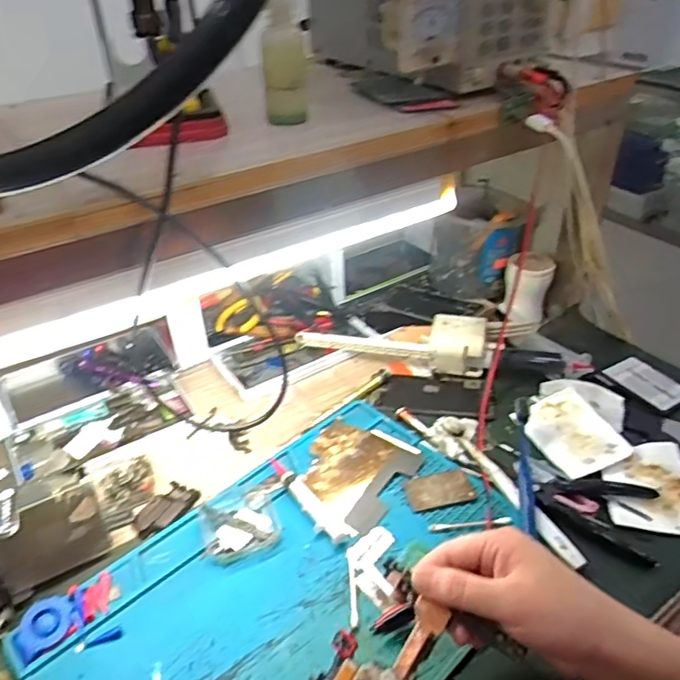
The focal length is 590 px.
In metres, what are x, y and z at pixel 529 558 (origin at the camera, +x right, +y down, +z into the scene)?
(0.119, 0.137, 0.374)

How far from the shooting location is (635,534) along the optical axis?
0.497m

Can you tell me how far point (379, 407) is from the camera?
646 millimetres

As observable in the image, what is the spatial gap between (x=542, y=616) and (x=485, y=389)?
12.90 inches

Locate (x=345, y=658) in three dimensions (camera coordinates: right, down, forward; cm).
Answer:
(0.4, 19.9, 37.1)

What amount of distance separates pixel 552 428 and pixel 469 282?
0.871 ft

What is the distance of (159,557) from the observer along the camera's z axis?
495 millimetres

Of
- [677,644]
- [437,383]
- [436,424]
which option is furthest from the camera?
[437,383]

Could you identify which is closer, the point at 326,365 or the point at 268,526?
the point at 268,526

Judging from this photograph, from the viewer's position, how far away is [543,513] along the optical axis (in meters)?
0.508

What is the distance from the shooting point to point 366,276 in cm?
97.7

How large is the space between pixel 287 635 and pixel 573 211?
0.503 metres

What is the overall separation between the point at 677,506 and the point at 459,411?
0.217m

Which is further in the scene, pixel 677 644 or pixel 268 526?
pixel 268 526

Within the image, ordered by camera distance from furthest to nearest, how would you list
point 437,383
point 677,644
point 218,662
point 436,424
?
1. point 437,383
2. point 436,424
3. point 218,662
4. point 677,644

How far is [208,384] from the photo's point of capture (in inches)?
27.05

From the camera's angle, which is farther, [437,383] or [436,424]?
[437,383]

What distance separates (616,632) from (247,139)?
42.9 centimetres

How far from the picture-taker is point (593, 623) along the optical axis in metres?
0.343

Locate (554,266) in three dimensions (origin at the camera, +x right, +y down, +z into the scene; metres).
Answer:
(0.266, -0.091, 0.733)

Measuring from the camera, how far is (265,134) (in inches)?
19.17

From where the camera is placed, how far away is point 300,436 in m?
0.620

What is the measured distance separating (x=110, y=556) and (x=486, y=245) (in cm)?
54.6
